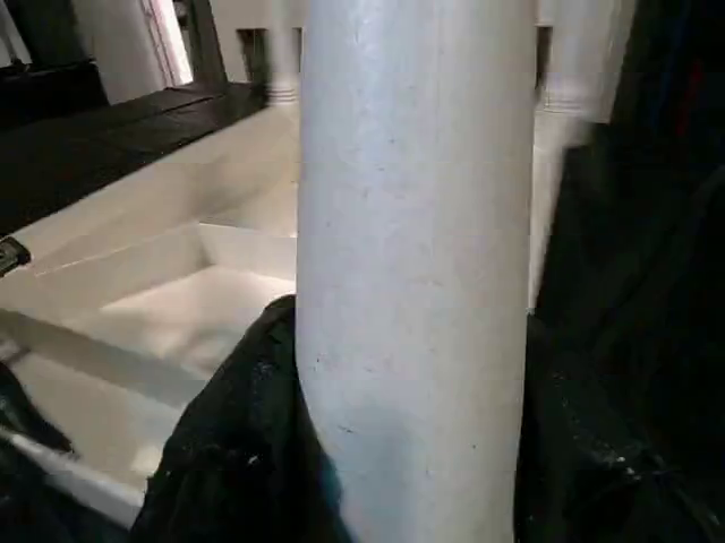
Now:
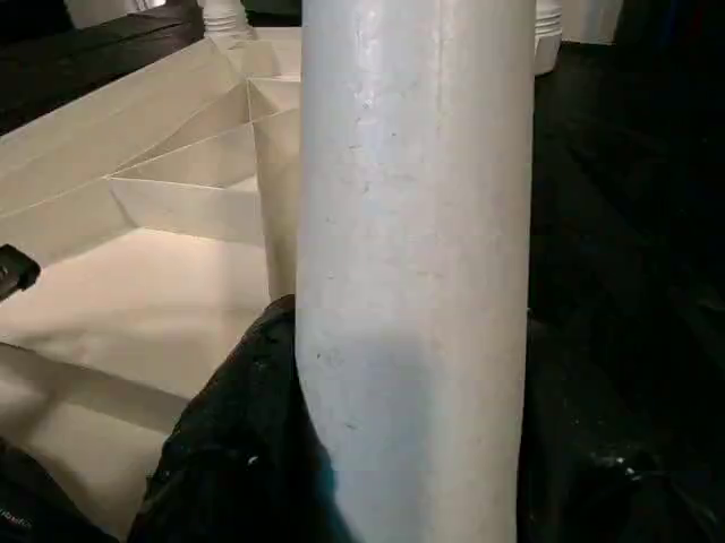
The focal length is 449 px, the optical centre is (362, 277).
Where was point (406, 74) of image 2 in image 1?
moved
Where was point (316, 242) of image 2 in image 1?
moved
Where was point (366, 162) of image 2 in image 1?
moved
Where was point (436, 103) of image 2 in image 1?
moved
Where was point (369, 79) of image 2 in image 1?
moved
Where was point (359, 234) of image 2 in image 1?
moved
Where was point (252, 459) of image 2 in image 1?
on the gripper
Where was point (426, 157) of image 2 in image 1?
moved
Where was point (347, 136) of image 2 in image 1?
moved
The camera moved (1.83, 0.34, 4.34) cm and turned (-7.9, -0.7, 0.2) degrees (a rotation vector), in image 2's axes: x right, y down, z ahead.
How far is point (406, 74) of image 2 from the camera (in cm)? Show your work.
In image 1: it moved, so can't triangulate
Depth ≈ 6.6 cm
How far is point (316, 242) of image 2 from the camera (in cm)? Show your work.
In image 1: it moved, so can't triangulate
Depth ≈ 7.5 cm
